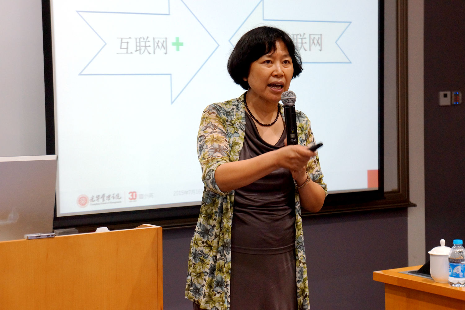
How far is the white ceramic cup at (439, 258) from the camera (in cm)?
352.0
